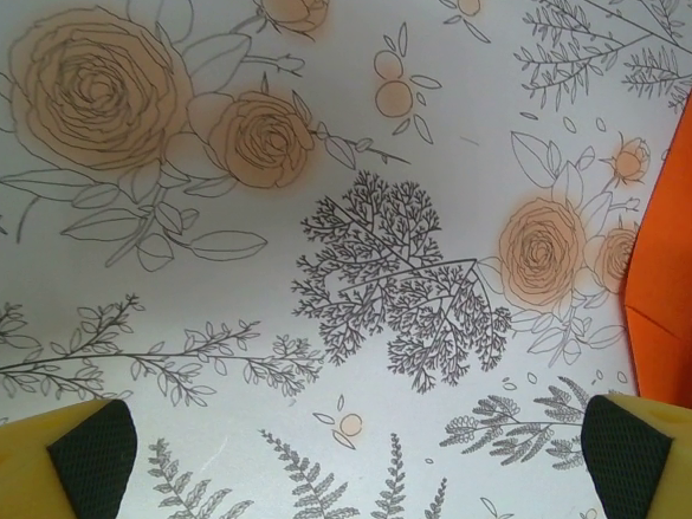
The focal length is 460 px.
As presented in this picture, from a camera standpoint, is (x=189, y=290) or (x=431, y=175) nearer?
(x=189, y=290)

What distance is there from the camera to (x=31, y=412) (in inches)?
4.48

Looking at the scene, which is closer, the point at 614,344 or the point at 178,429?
the point at 178,429

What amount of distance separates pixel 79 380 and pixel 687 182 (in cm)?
23.3

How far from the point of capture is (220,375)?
0.426 ft

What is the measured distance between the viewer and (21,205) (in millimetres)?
109

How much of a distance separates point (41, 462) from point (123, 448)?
24mm

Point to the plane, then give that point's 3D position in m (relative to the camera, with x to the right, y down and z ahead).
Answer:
(683, 272), at (0.145, 0.006, 0.196)

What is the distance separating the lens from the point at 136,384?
122 millimetres

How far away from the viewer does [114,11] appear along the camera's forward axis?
112 millimetres

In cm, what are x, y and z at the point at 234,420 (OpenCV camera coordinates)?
(-3.2, 4.6, 13.2)

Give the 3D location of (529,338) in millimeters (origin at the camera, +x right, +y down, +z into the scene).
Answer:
(67, 29, 168)

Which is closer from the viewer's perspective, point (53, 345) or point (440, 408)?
point (53, 345)

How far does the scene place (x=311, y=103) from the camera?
131 millimetres

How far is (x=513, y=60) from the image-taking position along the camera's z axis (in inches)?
6.09

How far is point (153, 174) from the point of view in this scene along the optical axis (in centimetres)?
11.8

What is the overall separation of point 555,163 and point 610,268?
0.165 feet

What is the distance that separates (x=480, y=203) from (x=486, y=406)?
72 mm
